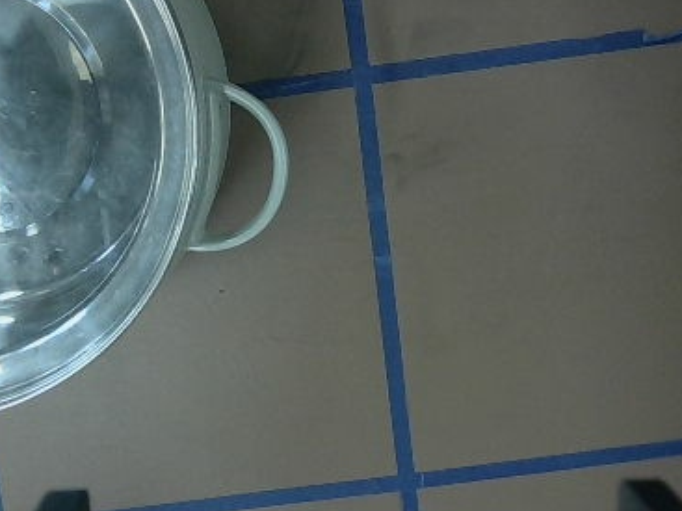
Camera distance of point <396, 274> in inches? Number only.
19.2

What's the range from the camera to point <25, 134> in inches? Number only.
13.8

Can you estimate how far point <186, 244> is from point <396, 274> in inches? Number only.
6.7

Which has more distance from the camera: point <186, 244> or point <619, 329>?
point <619, 329>

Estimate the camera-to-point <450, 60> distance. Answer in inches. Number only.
18.2

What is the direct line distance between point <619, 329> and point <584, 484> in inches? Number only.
3.8

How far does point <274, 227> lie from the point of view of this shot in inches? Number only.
18.8

